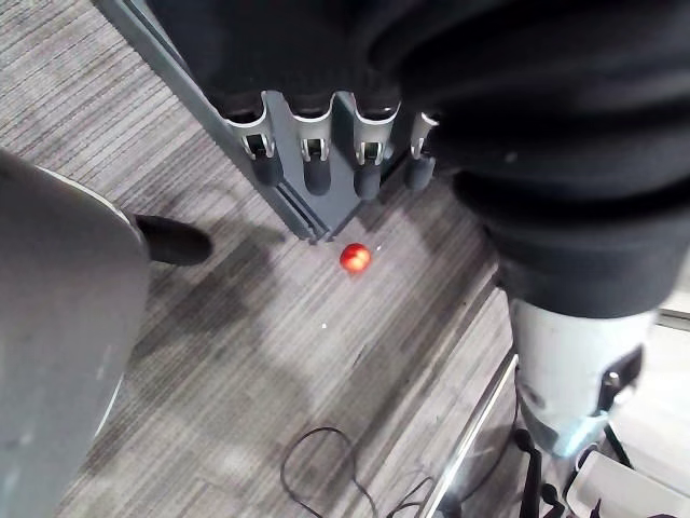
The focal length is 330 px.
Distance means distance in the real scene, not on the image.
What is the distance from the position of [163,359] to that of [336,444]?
396 mm

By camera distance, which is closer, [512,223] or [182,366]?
[512,223]

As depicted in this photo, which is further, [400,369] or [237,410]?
[400,369]

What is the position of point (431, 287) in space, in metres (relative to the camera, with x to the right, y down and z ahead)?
(0.185, 0.048, 0.798)

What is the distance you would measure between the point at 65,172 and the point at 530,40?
0.63m

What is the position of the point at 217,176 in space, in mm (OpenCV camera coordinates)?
(-241, -159, 570)

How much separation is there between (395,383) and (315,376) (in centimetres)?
20.4

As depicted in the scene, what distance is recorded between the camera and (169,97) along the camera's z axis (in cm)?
52.8

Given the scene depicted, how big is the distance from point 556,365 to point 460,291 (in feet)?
2.51

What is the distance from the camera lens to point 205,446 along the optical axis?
1.934 ft

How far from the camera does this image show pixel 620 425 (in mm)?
1134

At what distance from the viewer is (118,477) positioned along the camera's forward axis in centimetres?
53.2

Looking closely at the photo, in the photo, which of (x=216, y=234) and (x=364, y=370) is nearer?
(x=216, y=234)

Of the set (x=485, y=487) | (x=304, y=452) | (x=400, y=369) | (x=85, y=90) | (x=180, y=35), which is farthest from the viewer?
(x=485, y=487)

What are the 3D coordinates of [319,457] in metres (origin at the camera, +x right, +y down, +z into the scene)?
(-0.076, 0.399, 0.694)

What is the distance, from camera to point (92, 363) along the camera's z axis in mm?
179

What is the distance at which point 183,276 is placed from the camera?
56.0 cm

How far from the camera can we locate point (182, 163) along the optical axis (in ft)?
1.79

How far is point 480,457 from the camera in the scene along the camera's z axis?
0.89 m

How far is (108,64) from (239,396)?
57.9 centimetres

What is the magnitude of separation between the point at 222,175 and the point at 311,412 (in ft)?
1.62

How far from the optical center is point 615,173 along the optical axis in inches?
2.36

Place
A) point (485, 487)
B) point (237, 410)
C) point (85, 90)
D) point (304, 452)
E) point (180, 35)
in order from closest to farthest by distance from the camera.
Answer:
point (180, 35)
point (85, 90)
point (237, 410)
point (304, 452)
point (485, 487)
